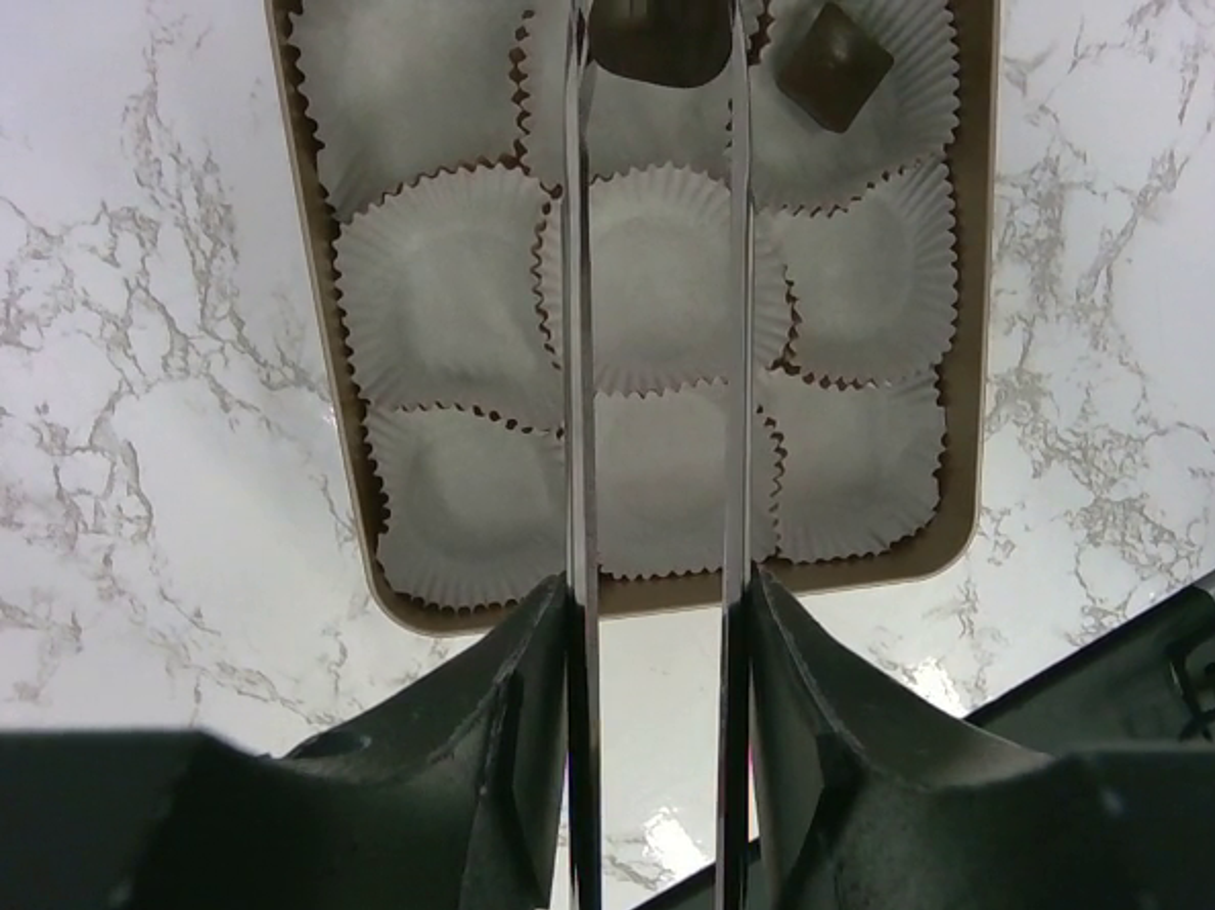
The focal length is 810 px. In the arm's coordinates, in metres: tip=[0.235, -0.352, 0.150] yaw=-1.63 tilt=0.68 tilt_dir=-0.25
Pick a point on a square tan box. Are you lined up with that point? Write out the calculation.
Square tan box: pixel (925, 553)
Going straight down, the gripper lands at: (609, 477)
Gap right in the image ≈ 0.102 m
Gap up in the image ≈ -0.025 m
Image right, in the arm's axes = (cos(yaw), sin(yaw)) = (cos(-1.63), sin(-1.63)) = (-0.059, -0.998)
Image up, in the arm's axes = (-sin(yaw), cos(yaw)) = (0.998, -0.059)
Move = gap right × image right + gap up × image up = 0.102 × (-0.059, -0.998) + (-0.025) × (0.998, -0.059) = (-0.031, -0.100) m
Goal = tip + move = (0.235, -0.352) + (-0.031, -0.100) = (0.204, -0.452) m
Length of the move = √((-0.031)² + (-0.100)²) = 0.105 m
Lined up (within 0.02 m)? 0.105 ≥ 0.02, so no
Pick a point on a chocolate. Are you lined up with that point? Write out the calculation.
Chocolate: pixel (839, 66)
Going straight down, the gripper lands at: (609, 477)
Gap right in the image ≈ 0.073 m
Gap up in the image ≈ 0.125 m
Image right, in the arm's axes = (cos(yaw), sin(yaw)) = (cos(-1.63), sin(-1.63)) = (-0.059, -0.998)
Image up, in the arm's axes = (-sin(yaw), cos(yaw)) = (0.998, -0.059)
Move = gap right × image right + gap up × image up = 0.073 × (-0.059, -0.998) + 0.125 × (0.998, -0.059) = (0.120, -0.080) m
Goal = tip + move = (0.235, -0.352) + (0.120, -0.080) = (0.355, -0.432) m
Length of the move = √(0.120² + (-0.080)²) = 0.144 m
Lined up (within 0.02 m)? 0.144 ≥ 0.02, so no
